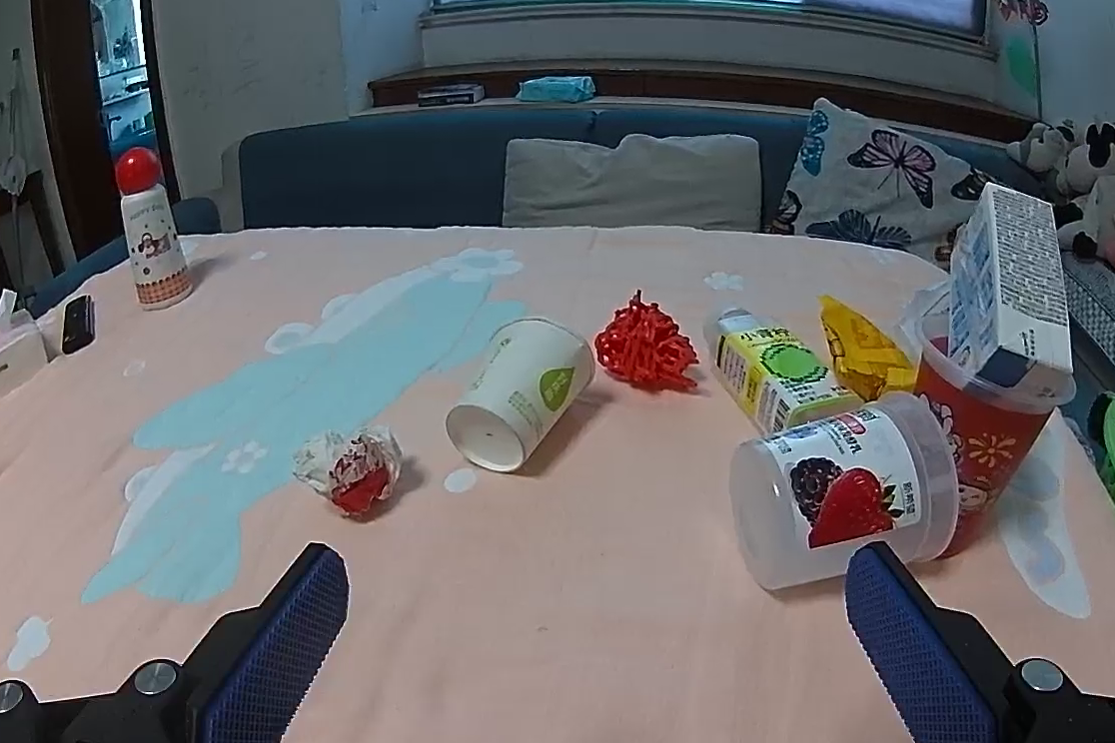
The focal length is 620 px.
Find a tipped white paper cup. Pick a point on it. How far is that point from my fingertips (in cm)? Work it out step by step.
Where the fingertips would meet: at (589, 535), depth ≈ 13.1 cm
Tipped white paper cup: at (521, 391), depth ≈ 34.9 cm
Forward = object depth − fingertip depth = 34.9 − 13.1 = 21.8 cm
Right of the fingertips ≈ -4.0 cm
Down from the fingertips ≈ -2.5 cm
Distance = √(forward² + right² + down²) = √(21.8² + (-4.0)² + (-2.5)²) = 22.3 cm
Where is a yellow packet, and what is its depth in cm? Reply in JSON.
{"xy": [863, 344], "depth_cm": 35.5}
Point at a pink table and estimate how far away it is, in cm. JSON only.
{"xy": [593, 696], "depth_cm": 23.8}
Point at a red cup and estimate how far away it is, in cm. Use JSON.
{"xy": [988, 441], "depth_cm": 23.9}
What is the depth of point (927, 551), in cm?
25.5
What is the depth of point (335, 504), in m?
0.340
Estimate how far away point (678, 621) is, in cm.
27.0
